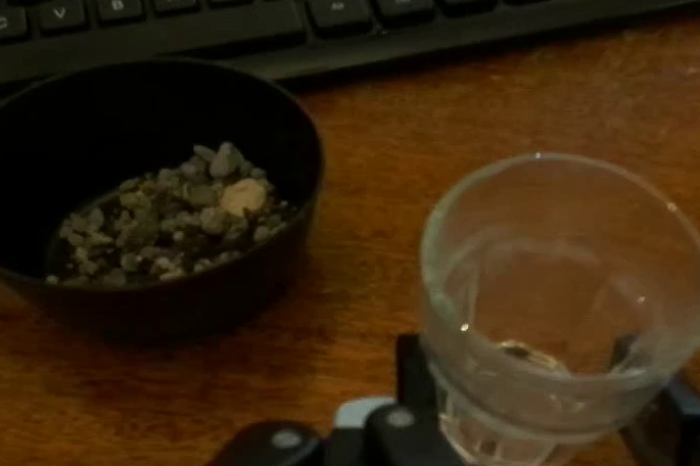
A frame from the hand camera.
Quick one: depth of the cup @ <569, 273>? 6.6 inches
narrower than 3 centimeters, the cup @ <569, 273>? Nope
